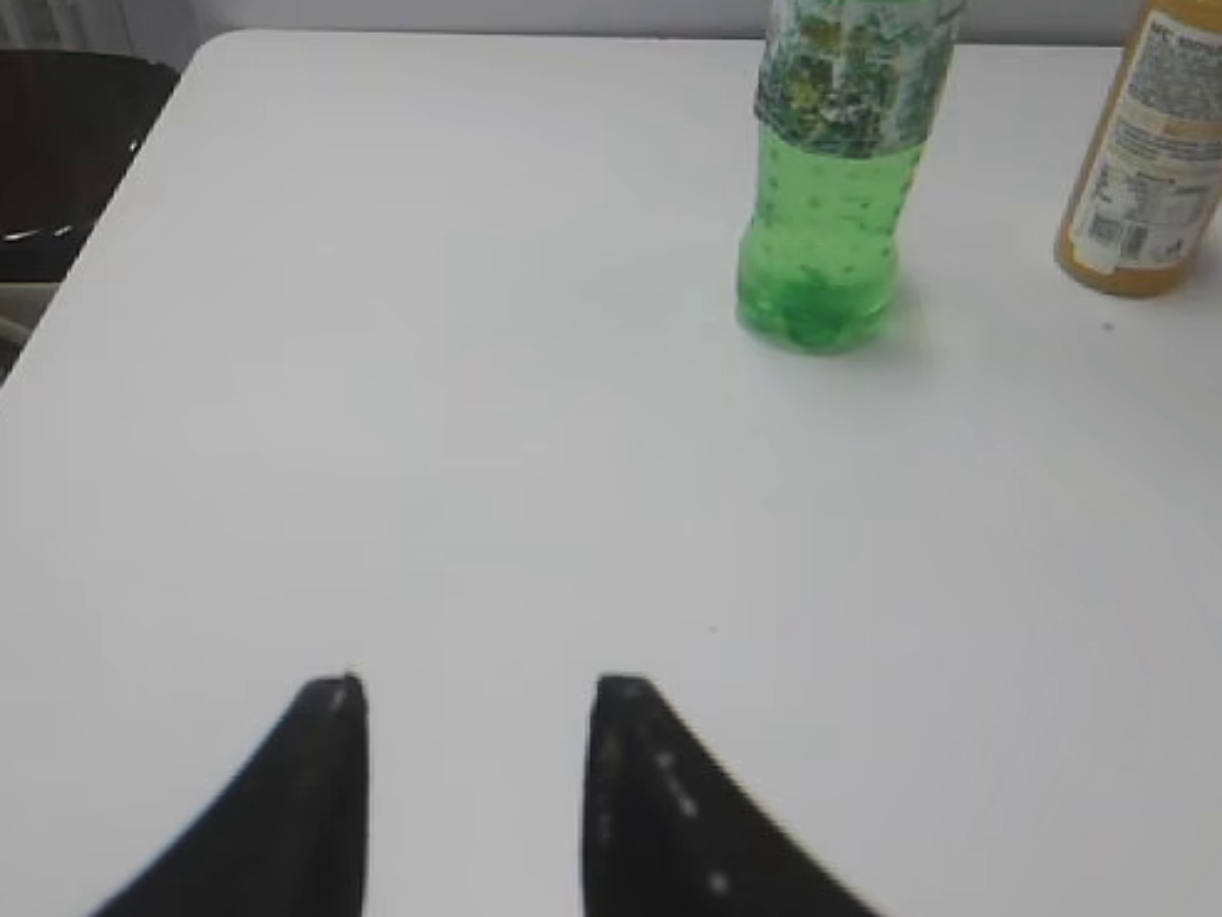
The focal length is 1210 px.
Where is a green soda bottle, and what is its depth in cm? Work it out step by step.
Location: (843, 122)
Edges: (754, 94), (930, 126)
Apparent size = sqrt((930 - 754)**2 + (126 - 94)**2) = 179 px
Physical size ~ 5.9 cm
Depth = focal length * physical size / apparent size = 1210 * 5.9 / 179 = 39.9 cm
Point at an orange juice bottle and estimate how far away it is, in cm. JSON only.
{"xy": [1158, 122], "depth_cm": 43.7}
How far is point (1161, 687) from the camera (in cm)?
37.0
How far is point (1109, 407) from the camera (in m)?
0.449
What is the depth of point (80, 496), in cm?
44.4
